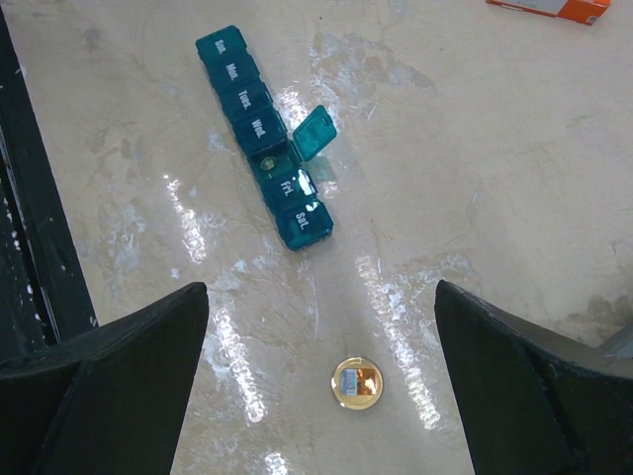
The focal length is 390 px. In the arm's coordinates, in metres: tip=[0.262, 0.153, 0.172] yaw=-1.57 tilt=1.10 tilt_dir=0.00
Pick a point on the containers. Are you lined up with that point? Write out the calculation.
Containers: pixel (259, 134)
Where the gripper would land, going straight down: (324, 311)
Error right in the picture ~ -0.052 m
Error up in the picture ~ 0.139 m
Picture right, in the arm's axes = (cos(yaw), sin(yaw)) = (cos(-1.57), sin(-1.57)) = (0.001, -1.000)
Picture up, in the arm's axes = (-sin(yaw), cos(yaw)) = (1.000, 0.001)
Move = error right * picture right + error up * picture up = -0.052 * (0.001, -1.000) + 0.139 * (1.000, 0.001) = (0.139, 0.052) m
Goal = tip + move = (0.262, 0.153) + (0.139, 0.052) = (0.401, 0.205) m
Length of the move = sqrt(0.139**2 + 0.052**2) = 0.148 m
Lined up (within 0.02 m)? 0.148 >= 0.02, so no
